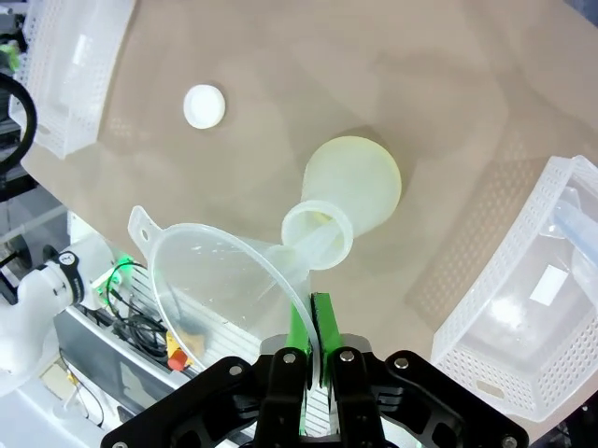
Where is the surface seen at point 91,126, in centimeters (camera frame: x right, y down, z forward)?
(-31.9, -15.8, 42.9)

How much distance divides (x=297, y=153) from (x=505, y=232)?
25.4 cm

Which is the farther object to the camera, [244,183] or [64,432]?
[64,432]

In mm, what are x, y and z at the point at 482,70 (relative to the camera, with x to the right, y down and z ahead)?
(184, -162, 281)

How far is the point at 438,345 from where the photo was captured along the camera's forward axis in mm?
363

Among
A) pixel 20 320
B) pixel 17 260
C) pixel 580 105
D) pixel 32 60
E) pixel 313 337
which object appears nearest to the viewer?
pixel 313 337

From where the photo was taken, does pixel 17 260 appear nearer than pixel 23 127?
No

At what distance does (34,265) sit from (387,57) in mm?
3197

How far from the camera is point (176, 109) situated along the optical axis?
398 millimetres

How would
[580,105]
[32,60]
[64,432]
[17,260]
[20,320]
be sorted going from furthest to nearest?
1. [17,260]
2. [64,432]
3. [20,320]
4. [32,60]
5. [580,105]

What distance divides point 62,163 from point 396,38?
1.897 ft

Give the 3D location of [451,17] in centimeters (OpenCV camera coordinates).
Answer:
(15.2, -21.6, 27.0)

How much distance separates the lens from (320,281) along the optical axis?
1.394ft

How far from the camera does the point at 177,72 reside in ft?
1.241

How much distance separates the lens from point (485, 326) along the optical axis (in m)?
0.379

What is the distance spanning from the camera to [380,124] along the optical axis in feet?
1.100

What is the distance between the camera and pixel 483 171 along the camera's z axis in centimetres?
31.9

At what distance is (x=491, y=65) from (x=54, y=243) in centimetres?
272.5

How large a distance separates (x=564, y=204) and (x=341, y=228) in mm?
282

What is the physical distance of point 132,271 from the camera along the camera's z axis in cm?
73.0

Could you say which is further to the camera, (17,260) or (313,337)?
(17,260)

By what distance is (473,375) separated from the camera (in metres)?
0.364

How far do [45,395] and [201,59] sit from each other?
1.307 meters
